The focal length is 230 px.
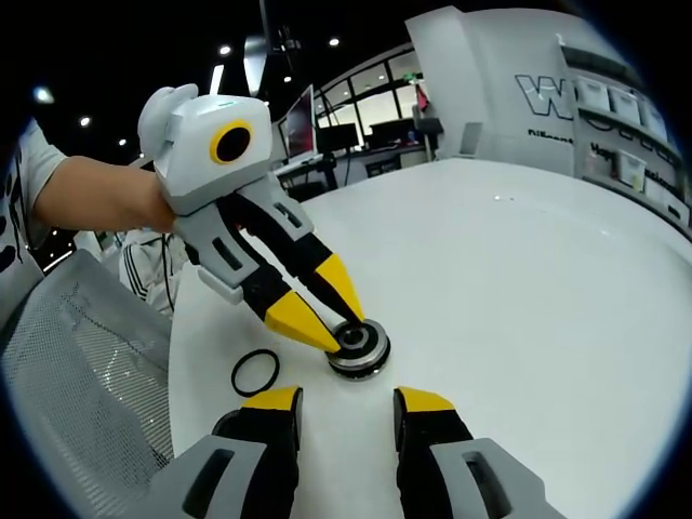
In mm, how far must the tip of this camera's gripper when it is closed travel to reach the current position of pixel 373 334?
32

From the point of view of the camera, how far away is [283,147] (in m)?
4.46

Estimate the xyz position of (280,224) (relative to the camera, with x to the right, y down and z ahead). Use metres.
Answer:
(-0.046, -0.034, 0.146)

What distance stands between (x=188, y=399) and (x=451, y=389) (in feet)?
0.67

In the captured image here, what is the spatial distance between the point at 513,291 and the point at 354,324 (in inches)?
5.72

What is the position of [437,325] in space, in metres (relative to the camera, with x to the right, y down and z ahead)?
(0.067, 0.038, 0.161)

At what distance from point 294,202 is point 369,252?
0.458ft

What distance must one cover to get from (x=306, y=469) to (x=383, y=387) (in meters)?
0.07

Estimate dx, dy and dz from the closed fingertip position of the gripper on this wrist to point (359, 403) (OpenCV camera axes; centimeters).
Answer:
(0.3, 1.6, -0.2)

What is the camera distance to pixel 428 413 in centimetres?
7.8

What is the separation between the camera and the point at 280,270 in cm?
29.4

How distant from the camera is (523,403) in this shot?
0.293ft

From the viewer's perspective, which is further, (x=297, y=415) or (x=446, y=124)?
(x=446, y=124)

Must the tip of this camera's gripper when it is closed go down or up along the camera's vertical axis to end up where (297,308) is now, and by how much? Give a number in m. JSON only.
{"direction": "up", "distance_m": 0.043}

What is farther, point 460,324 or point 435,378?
point 460,324

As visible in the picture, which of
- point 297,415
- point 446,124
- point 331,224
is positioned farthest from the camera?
point 446,124

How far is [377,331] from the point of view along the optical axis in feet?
0.47

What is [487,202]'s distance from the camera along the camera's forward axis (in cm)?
35.5

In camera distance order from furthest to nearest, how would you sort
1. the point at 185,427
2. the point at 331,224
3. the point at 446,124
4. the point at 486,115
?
the point at 446,124 > the point at 486,115 > the point at 331,224 > the point at 185,427

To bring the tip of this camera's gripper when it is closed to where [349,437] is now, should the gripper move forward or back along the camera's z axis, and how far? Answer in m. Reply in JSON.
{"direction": "back", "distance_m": 0.020}

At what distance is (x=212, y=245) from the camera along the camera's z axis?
0.12 metres

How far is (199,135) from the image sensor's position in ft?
0.26

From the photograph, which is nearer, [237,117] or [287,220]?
[237,117]

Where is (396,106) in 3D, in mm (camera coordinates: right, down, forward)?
(681, -2417, 2575)

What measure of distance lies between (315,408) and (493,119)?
2.29 meters

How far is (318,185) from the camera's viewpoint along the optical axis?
207.4cm

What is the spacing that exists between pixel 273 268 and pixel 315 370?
0.08 metres
